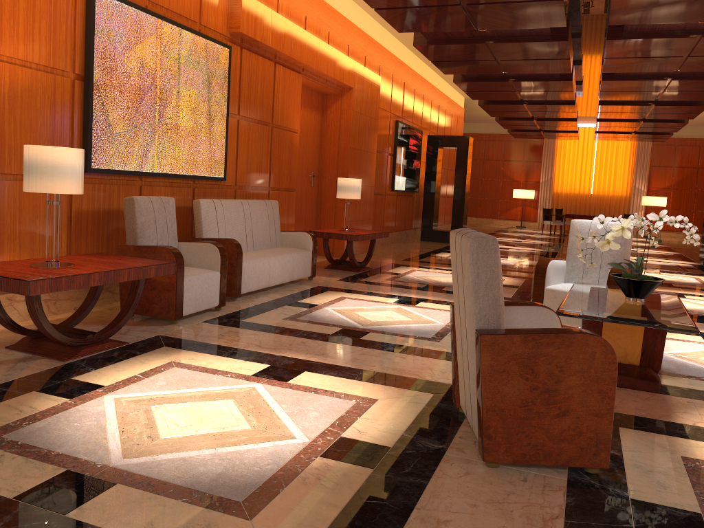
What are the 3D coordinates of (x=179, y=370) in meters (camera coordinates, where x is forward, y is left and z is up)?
(3.58, 1.02, -0.77)

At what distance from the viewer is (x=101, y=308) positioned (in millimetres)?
5131

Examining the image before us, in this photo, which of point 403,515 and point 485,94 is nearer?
point 403,515

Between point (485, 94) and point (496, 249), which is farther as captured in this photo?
point (485, 94)

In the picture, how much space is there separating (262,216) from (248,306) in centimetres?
162

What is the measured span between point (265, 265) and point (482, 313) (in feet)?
12.9

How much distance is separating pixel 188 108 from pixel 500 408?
4584 mm

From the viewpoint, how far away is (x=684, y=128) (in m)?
22.6

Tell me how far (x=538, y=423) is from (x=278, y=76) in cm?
619

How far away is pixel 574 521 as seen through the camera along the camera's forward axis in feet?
7.05

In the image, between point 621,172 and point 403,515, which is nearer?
point 403,515

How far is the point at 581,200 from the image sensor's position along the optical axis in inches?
942

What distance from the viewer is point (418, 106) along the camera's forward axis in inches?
549

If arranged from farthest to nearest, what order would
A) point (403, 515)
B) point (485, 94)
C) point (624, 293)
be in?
point (485, 94), point (624, 293), point (403, 515)

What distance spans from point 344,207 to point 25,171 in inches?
257

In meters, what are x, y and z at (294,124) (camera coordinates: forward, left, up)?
(8.25, 0.78, 1.56)

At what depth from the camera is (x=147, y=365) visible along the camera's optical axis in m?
3.65

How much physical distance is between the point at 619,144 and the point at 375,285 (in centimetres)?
1937

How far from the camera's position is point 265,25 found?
7017 millimetres

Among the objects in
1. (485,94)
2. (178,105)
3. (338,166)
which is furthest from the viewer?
(485,94)

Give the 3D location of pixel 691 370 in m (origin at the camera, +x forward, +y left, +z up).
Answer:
(4.25, -2.37, -0.92)

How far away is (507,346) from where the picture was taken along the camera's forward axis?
244cm

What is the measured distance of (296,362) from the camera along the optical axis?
388 cm
